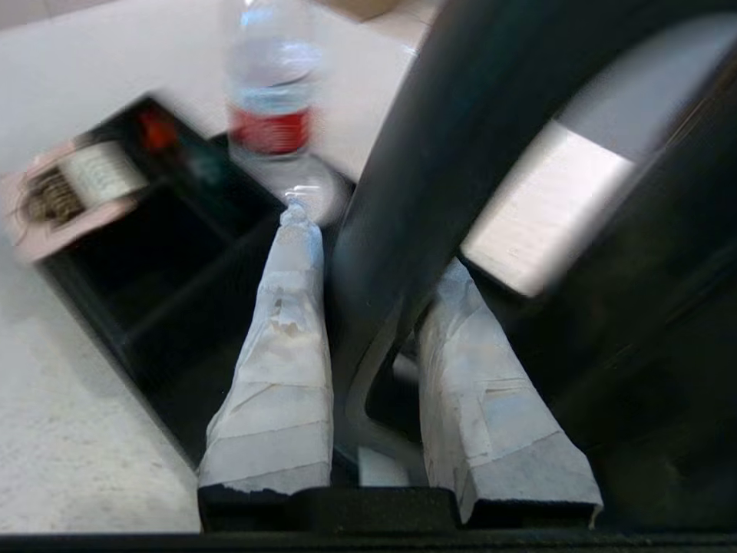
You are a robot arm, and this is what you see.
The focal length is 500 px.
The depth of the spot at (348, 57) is 610 mm.
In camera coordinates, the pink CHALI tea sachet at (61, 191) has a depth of 290 mm.
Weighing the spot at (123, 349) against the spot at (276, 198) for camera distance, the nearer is the spot at (123, 349).
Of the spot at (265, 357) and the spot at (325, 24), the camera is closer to the spot at (265, 357).
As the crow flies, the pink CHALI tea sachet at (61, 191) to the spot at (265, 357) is 273 mm.
